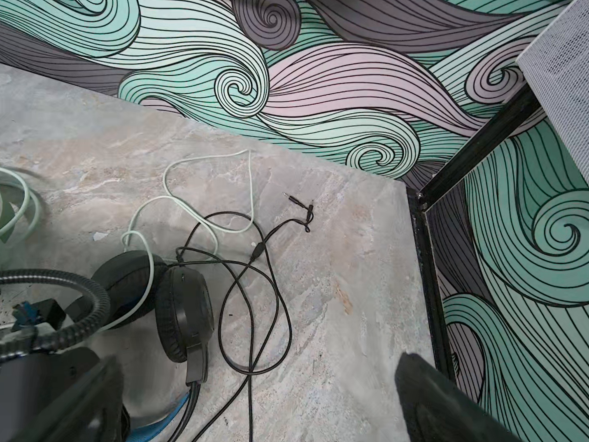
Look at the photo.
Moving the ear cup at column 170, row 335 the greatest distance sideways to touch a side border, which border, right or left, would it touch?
right
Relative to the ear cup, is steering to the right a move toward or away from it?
away from
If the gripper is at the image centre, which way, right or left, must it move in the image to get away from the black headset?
right
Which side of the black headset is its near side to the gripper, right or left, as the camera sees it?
right
